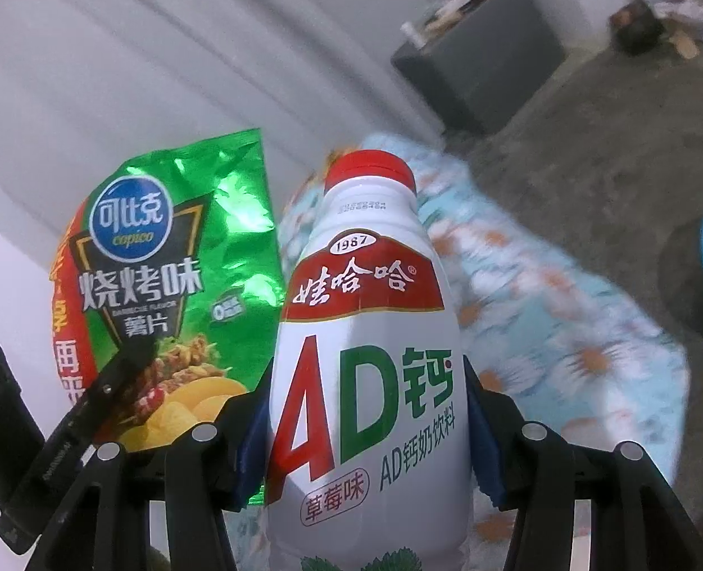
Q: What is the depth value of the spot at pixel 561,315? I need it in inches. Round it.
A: 7
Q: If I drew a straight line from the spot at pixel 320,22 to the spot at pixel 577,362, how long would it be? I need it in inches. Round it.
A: 46
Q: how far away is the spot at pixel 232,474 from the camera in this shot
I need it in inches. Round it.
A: 3
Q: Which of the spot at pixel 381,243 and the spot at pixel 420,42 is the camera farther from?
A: spot at pixel 420,42
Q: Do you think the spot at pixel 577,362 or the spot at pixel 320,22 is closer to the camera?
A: spot at pixel 577,362
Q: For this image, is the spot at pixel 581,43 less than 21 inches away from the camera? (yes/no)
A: No
